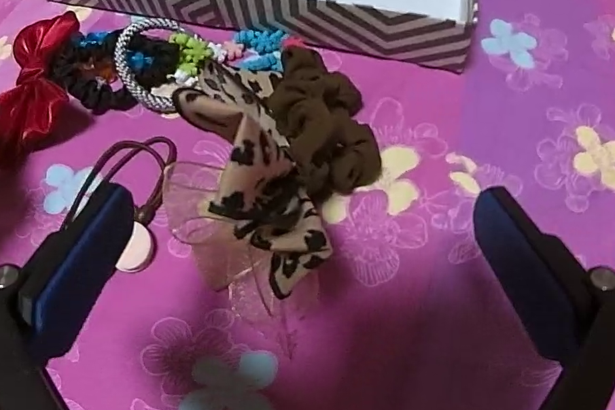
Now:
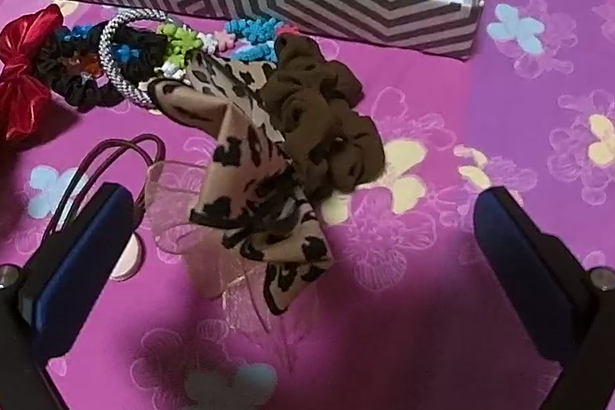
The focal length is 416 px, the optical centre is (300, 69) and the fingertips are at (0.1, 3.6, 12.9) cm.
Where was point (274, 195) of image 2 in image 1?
[280, 194]
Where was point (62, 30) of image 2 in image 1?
[77, 36]
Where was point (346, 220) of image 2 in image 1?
[344, 220]
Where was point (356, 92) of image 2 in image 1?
[356, 101]
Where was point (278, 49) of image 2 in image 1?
[285, 60]
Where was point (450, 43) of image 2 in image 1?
[445, 57]
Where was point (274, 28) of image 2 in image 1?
[281, 39]
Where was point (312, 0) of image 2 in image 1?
[316, 14]
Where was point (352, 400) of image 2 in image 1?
[347, 385]
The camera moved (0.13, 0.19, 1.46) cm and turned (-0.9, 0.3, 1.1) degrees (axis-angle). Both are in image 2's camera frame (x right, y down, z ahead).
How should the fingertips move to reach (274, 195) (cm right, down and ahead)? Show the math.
In image 1: (280, 194)
Lens distortion: small
Corrected for the turn = (280, 194) rotated by (0.9, -0.3, -1.1) degrees = (280, 187)
Disparity in y = 187 - 195 = -8 px, too small to triangulate
Estimated depth ≈ 12.8 cm
Right of the camera = (x - centre x) · depth / focal length = (274 - 300) · 12.8 / 416 = -0.8 cm
Down from the camera = (y - centre y) · depth / focal length = (195 - 69) · 12.8 / 416 = 3.9 cm
From the fingertips = (right, down, depth) - fingertips = (-0.8, 3.9, 12.8) - (0.1, 3.6, 12.9) = (-0.9, 0.3, -0.1) cm
Would the fingertips close on that exact spot? yes
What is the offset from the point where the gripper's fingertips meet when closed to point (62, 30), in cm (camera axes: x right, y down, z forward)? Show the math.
In image 1: (77, 36)
Lens distortion: too large to triangulate
Estimated depth ≈ 22.3 cm
Right of the camera ≈ -14.5 cm
Down from the camera ≈ -2.4 cm
From the fingertips = (right, down, depth) - fingertips = (-14.5, -2.4, 22.3) - (0.1, 3.6, 12.9) = (-14.6, -6.0, 9.4) cm
Would the fingertips close on that exact spot? no
